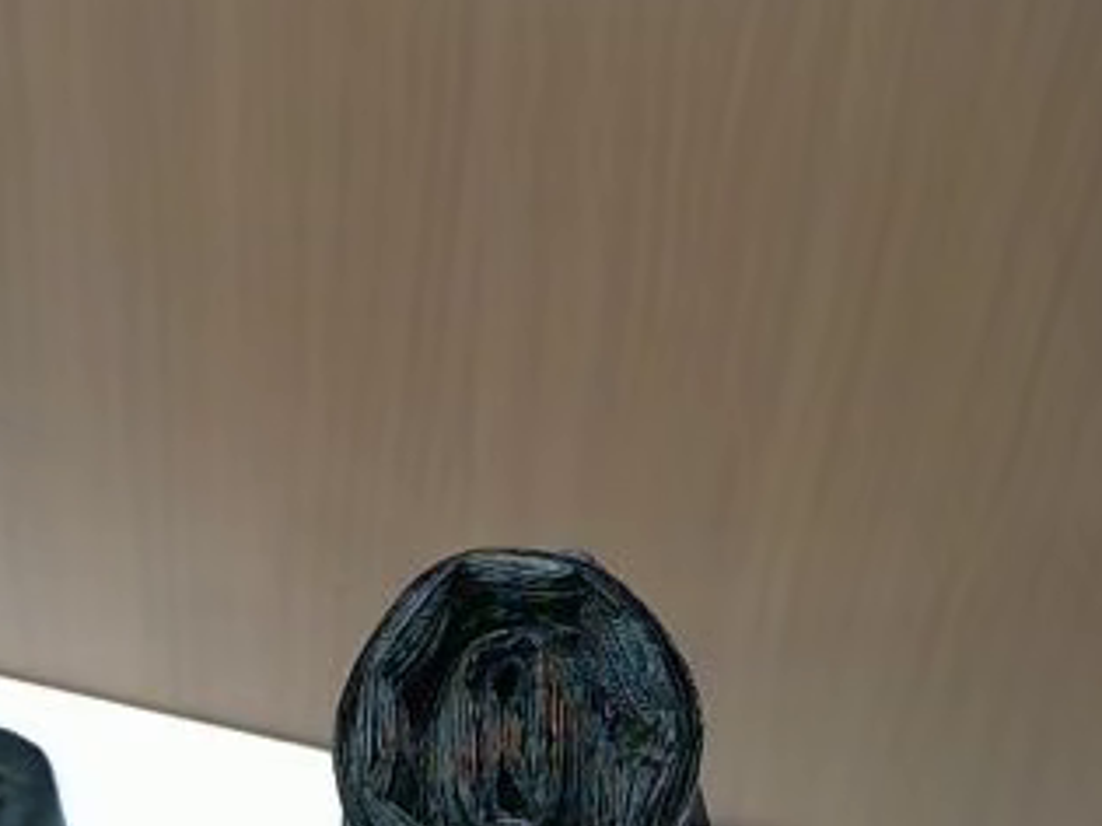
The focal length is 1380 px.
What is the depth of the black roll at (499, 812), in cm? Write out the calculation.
Physical span: about 3.2 cm
Endpoints: (344, 812), (687, 812)
Apparent span = 687 - 344 = 343 px
Depth = focal length * physical span / apparent span = 1380 * 3.2 / 343 = 12.9 cm
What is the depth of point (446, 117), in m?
0.46
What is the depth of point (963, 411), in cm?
46.1
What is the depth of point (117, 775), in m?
0.56
